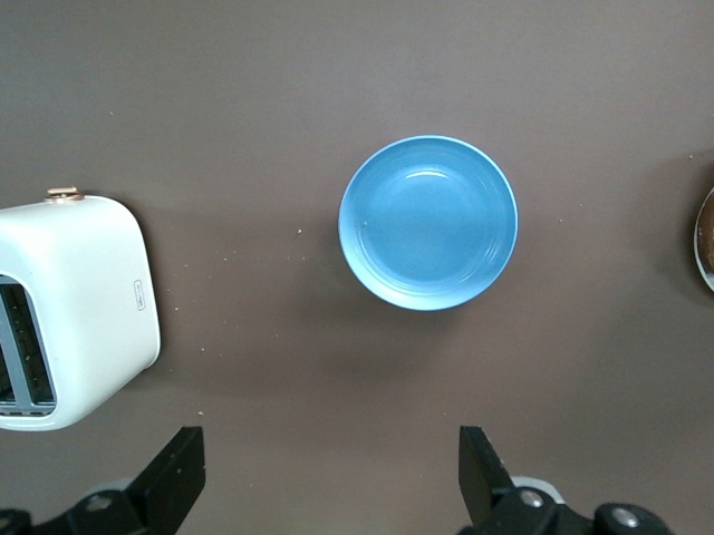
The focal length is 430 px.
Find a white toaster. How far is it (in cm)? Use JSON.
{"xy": [78, 307], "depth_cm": 42.0}
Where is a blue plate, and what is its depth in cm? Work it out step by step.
Position in the image: (430, 214)
Edges: (339, 222), (517, 222)
Apparent size = 517 - 339 = 178 px
True size ~ 19.6 cm
Distance = focal length * true size / apparent size = 430 * 19.6 / 178 = 47.3 cm
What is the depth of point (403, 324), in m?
0.545
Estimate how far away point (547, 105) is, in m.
0.460
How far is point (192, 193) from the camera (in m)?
0.522
